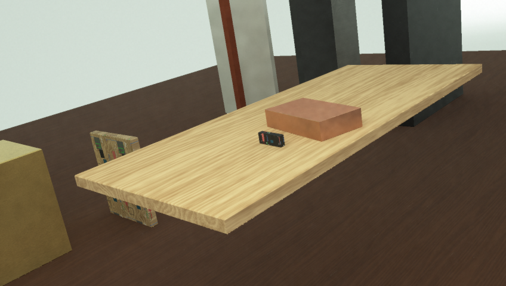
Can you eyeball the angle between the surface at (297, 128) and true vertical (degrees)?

0

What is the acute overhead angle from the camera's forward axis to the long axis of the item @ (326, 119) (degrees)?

29

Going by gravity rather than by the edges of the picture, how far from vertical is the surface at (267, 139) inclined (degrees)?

0

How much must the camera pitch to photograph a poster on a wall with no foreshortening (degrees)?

18

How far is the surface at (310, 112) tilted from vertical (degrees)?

90

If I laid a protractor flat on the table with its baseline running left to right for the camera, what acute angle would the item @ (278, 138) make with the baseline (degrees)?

48

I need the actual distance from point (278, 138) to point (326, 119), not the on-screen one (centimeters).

11.8

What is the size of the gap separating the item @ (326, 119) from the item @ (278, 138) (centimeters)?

6.5

